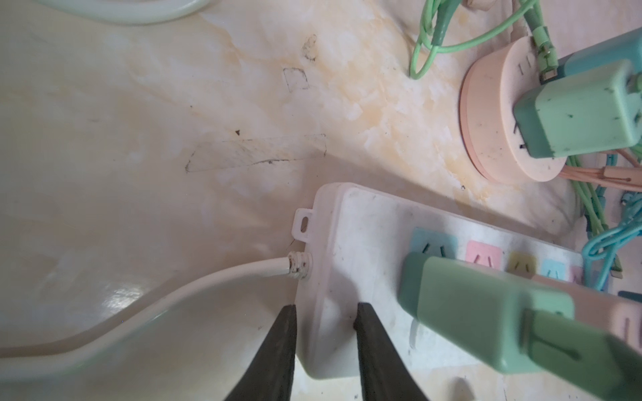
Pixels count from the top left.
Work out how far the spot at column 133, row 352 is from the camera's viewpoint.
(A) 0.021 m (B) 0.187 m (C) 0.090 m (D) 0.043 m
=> C
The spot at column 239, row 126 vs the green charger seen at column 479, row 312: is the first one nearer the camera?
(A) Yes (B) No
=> B
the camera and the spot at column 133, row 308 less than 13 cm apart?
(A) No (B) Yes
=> B
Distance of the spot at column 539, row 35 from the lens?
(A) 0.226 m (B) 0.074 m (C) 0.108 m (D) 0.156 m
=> D
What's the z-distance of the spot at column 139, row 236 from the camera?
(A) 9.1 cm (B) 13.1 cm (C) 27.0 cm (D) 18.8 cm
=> A
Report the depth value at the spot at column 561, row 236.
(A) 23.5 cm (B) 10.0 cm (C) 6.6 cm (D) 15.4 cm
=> A
